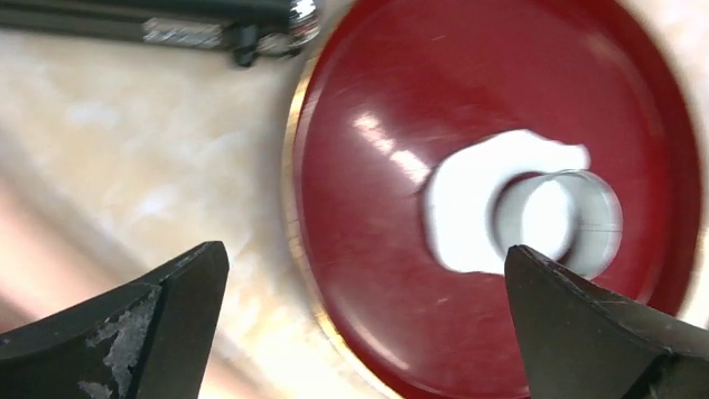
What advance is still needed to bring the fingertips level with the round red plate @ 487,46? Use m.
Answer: 0.202m.
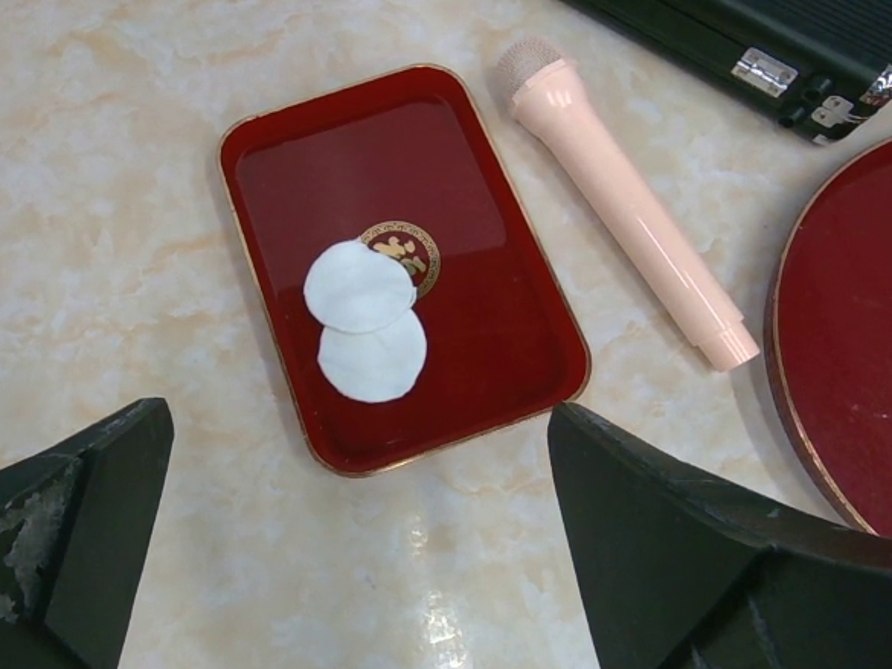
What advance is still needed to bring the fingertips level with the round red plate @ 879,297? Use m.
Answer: 0.187m.
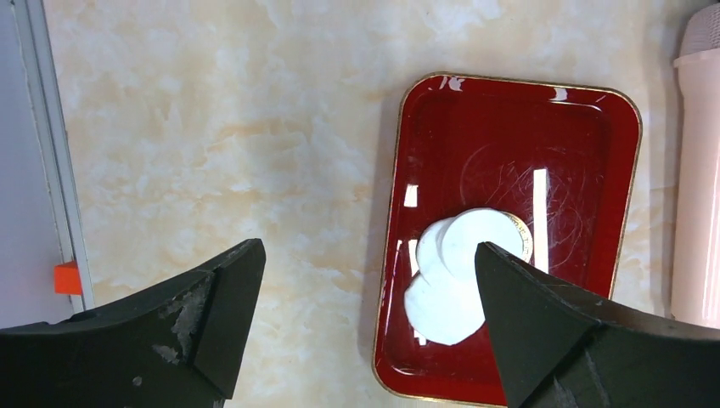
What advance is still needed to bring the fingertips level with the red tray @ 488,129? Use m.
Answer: 0.135m.
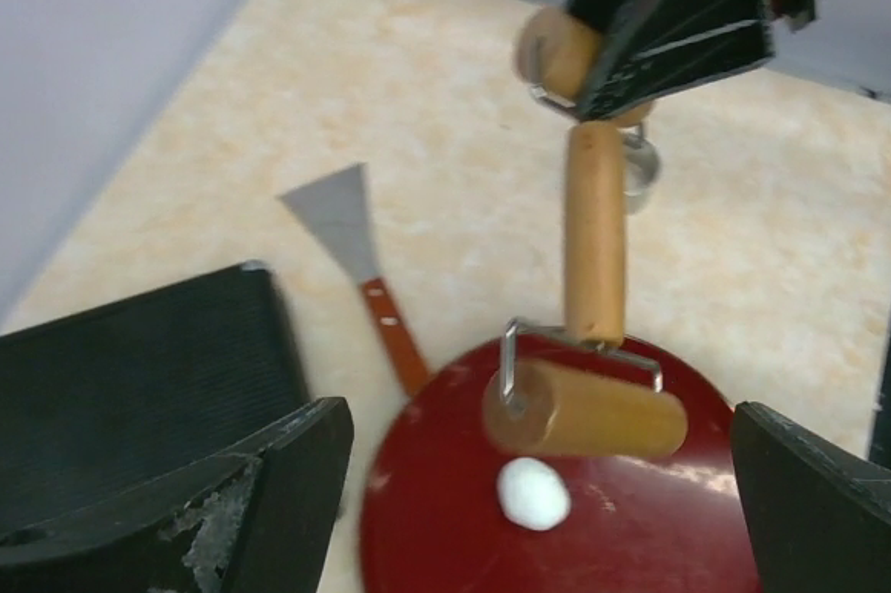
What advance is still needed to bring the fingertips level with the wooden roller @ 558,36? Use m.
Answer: 0.172m.
